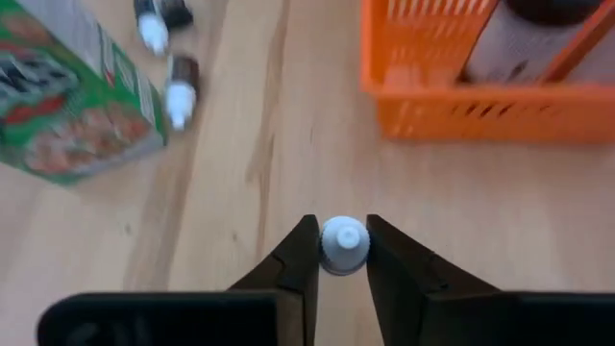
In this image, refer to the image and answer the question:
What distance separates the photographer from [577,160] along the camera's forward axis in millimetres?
159

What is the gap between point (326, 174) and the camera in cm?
17.2

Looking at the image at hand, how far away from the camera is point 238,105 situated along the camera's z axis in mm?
196

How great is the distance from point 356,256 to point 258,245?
0.270ft

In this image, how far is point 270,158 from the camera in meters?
0.179

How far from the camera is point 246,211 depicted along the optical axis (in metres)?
0.169

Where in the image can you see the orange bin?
[485, 82]

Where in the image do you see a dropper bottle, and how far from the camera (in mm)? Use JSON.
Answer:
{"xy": [343, 244], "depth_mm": 88}

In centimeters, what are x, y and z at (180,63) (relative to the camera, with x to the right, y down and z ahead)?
(-7.9, -6.9, 19.1)

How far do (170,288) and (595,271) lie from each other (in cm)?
20.1

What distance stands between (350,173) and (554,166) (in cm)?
10.5

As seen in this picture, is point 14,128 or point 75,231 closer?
point 14,128

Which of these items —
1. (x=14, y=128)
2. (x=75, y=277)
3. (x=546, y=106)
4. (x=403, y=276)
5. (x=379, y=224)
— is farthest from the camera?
(x=75, y=277)

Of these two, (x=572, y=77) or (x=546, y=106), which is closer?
(x=546, y=106)

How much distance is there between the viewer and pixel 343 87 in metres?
0.192

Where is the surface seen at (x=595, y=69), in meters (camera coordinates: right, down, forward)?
(0.128, -0.047, 0.138)

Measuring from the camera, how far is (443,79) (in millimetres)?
186

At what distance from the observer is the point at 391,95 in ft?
0.390

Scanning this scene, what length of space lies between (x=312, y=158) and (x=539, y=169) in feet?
0.389
